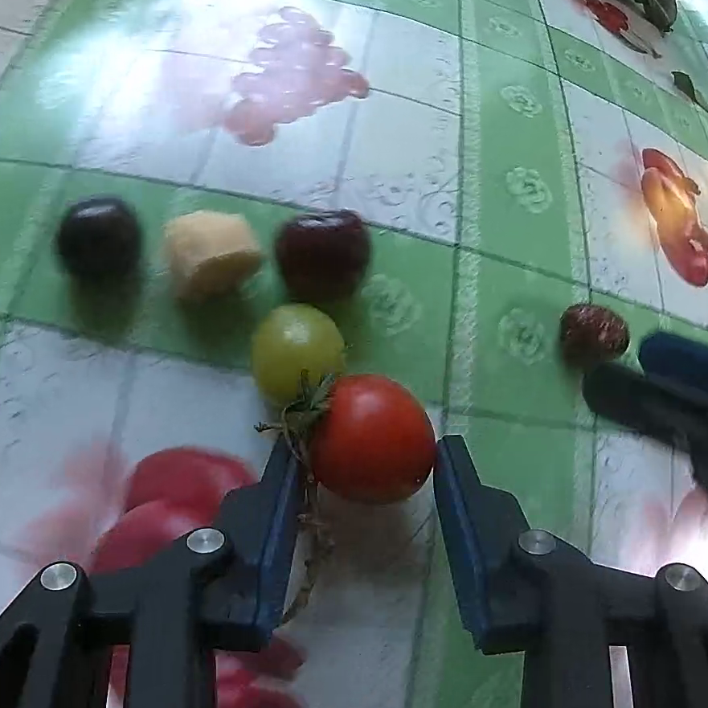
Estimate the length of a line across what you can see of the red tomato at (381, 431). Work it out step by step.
Real size ≈ 2.9 cm
Edges: (352, 499), (401, 385)
Size in pixels = √((401 − 352)² + (499 − 385)²) = 124 px
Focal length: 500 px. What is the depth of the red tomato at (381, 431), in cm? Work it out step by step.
Depth = focal length × real size ÷ size in pixels = 500 × 2.9 ÷ 124 = 11.7 cm
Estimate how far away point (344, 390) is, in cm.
11.4
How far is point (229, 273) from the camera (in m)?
0.133
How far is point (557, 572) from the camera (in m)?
0.069
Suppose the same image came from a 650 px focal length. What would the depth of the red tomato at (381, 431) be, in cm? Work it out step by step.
Depth = focal length × real size ÷ size in pixels = 650 × 2.9 ÷ 124 = 15.2 cm
